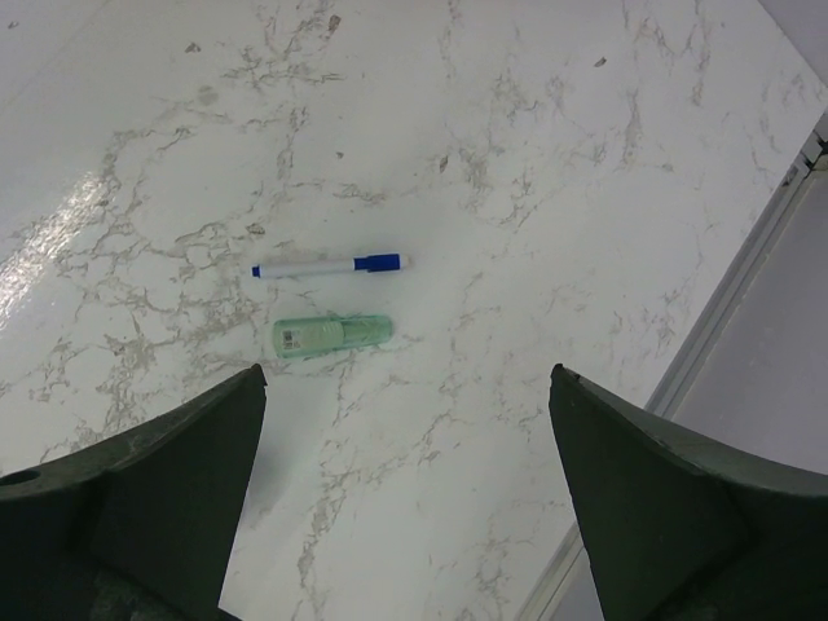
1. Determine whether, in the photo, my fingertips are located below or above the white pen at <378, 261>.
In the photo, the fingertips are below the white pen at <378, 261>.
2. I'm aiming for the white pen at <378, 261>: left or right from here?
Left, judging by the image.
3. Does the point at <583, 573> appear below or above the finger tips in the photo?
In the photo, the point at <583, 573> is below the finger tips.
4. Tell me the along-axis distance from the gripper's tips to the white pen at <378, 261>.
Looks like 0.185 metres.
